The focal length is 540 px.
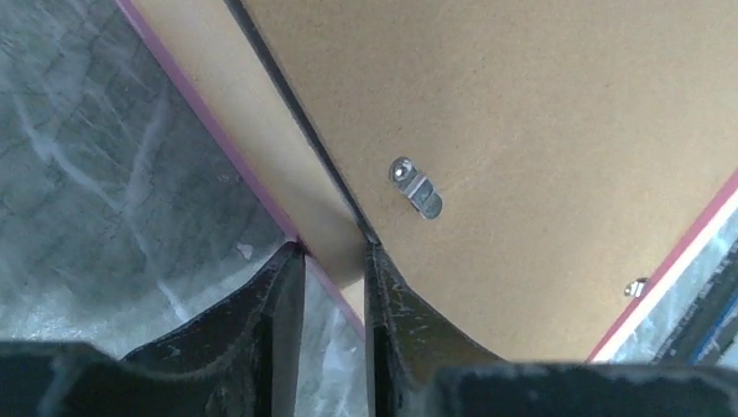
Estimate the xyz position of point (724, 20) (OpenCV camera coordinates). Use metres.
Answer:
(0.154, -0.082, 0.231)

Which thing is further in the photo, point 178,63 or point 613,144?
point 613,144

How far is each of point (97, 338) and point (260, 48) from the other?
0.084m

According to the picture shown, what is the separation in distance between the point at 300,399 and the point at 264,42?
0.079 meters

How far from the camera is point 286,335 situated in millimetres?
84

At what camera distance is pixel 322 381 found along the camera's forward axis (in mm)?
189

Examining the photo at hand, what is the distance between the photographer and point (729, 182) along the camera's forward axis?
0.296 m

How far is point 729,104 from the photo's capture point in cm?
26.3

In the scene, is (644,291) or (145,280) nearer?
(145,280)

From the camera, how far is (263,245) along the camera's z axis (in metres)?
0.154

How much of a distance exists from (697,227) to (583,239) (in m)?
0.103

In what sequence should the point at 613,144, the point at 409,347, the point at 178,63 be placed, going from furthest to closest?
1. the point at 613,144
2. the point at 178,63
3. the point at 409,347

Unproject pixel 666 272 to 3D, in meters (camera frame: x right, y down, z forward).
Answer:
(0.154, 0.033, 0.280)

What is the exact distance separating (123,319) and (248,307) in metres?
0.060

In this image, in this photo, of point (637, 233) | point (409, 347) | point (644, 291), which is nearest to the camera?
point (409, 347)

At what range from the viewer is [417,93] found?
152 mm

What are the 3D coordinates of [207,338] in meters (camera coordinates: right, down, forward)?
(-0.025, 0.020, 0.082)

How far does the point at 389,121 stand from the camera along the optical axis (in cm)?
15.0

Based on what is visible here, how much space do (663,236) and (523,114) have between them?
141mm

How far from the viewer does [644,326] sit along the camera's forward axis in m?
0.349

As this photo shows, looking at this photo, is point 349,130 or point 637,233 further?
point 637,233

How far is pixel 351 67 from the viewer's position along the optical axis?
0.137 metres

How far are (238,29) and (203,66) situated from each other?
11 millimetres
